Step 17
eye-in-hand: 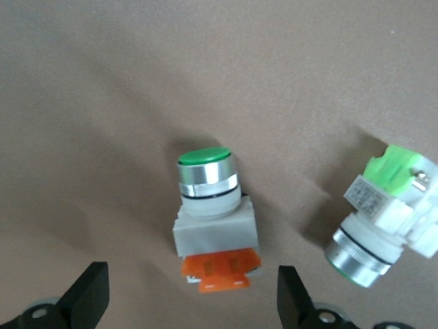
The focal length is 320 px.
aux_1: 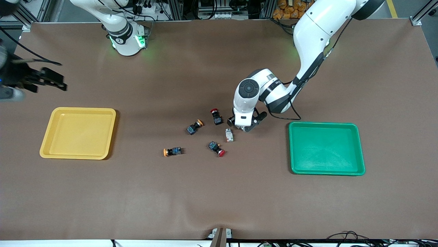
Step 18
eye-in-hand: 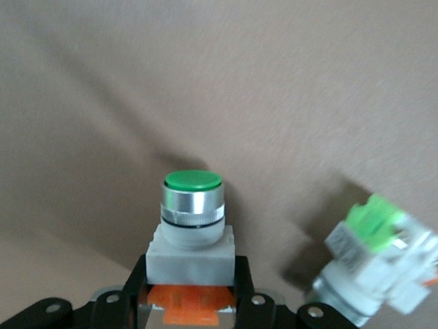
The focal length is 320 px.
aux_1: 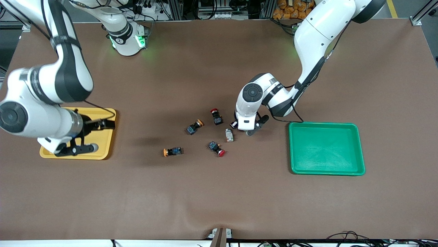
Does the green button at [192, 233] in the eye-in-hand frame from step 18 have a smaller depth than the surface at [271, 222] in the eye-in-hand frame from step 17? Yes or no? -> Yes
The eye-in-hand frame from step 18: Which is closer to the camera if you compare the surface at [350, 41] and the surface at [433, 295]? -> The surface at [350, 41]
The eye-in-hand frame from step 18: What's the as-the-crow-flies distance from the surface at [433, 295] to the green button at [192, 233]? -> 5.6 inches
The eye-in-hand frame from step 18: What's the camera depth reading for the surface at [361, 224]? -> 5.8 inches
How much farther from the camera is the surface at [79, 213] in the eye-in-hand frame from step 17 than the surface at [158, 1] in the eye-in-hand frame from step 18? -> 1.4 inches
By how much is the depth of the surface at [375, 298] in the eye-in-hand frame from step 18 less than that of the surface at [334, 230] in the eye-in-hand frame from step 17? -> 1.4 inches
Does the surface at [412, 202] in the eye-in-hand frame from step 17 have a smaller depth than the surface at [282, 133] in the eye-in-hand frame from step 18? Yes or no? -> Yes
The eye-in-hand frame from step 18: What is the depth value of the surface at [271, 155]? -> 6.1 inches
